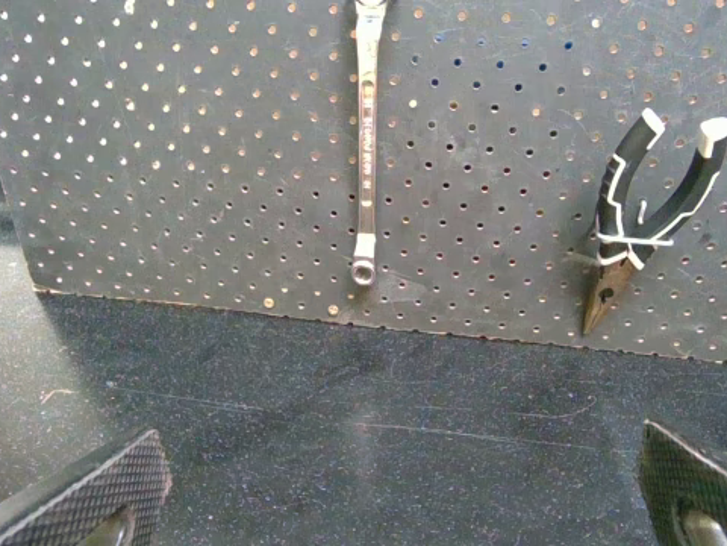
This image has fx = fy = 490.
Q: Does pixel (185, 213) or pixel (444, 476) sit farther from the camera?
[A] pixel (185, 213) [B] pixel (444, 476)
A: [A]
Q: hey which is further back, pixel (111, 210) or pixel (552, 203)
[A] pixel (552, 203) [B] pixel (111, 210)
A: [B]
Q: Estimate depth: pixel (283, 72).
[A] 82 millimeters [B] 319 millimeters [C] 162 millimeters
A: [B]
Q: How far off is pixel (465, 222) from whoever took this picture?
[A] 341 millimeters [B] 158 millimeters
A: [A]
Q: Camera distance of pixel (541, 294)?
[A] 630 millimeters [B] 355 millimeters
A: [B]
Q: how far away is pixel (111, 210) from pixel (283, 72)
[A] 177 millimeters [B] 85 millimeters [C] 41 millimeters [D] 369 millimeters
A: [A]
